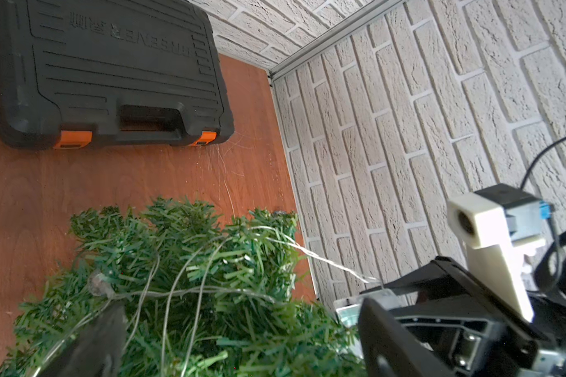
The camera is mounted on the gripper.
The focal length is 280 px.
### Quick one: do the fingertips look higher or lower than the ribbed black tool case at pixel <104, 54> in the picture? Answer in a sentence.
The fingertips are lower in the picture.

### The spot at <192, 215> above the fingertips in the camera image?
Yes.

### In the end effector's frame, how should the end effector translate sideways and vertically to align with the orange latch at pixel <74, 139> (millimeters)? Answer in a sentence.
The in-plane displacement from the gripper axis to the orange latch at pixel <74, 139> amounts to 218 millimeters to the left and 60 millimeters down.

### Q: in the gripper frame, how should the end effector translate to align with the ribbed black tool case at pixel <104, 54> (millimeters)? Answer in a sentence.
Go 202 millimeters to the left and 25 millimeters up.

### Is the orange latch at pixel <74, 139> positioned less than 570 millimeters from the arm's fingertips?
yes

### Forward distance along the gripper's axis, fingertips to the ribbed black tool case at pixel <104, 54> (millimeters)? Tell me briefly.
353 millimeters in the pointing direction.

